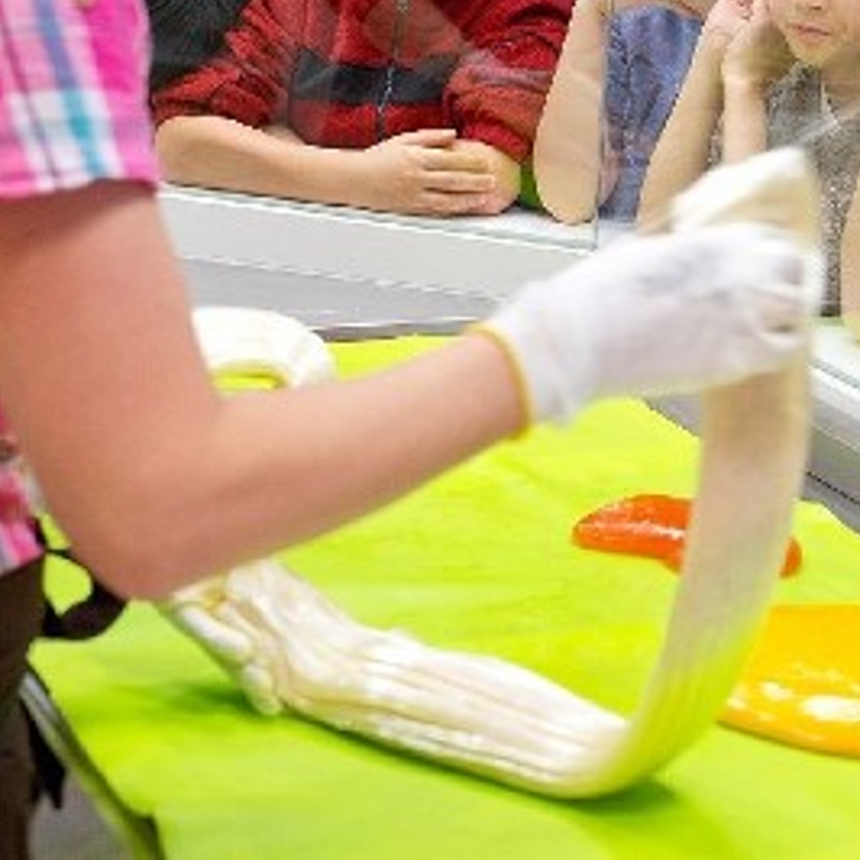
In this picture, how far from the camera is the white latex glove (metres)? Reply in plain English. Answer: 2.17 m.
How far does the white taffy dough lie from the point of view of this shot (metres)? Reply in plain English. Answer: 2.44 m from the camera.
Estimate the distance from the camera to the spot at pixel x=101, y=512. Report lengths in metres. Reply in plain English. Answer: 2.04 m from the camera.
